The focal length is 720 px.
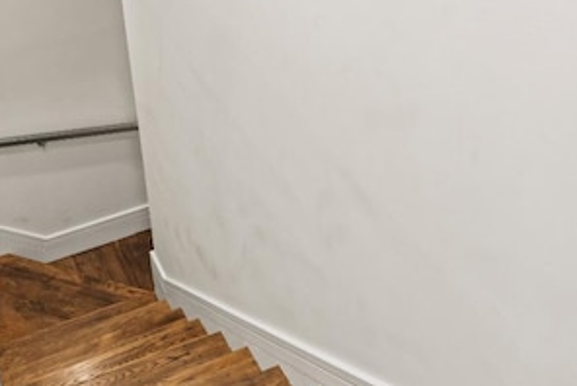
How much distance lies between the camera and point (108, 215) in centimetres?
476

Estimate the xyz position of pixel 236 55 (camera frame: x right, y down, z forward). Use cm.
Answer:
(-14, -37, 194)

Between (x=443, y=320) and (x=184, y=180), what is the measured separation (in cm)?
157

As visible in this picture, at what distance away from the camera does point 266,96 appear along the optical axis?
185 cm

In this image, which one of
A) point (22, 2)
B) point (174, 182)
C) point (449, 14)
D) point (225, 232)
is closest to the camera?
point (449, 14)

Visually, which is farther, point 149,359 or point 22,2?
point 22,2

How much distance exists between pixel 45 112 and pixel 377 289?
306cm

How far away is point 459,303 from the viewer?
54.0 inches

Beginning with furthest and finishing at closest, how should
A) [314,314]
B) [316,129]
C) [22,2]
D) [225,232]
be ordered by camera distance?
[22,2], [225,232], [314,314], [316,129]

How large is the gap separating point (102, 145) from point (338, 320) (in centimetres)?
298

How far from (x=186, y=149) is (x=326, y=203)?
3.47ft

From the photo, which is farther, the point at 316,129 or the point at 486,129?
the point at 316,129

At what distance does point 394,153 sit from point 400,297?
33 centimetres

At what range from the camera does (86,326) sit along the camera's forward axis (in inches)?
132

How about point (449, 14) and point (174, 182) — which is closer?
point (449, 14)

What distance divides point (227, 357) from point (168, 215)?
3.23ft

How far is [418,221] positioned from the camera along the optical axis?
1.41m

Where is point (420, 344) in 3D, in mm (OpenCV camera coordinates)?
(275, 321, 1540)

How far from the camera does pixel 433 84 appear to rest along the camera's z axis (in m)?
1.25

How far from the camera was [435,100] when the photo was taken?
4.13 ft

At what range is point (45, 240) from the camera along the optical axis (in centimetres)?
455

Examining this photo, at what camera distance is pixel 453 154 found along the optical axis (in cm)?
126

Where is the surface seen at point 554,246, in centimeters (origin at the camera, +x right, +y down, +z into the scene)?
(39, 8, 111)
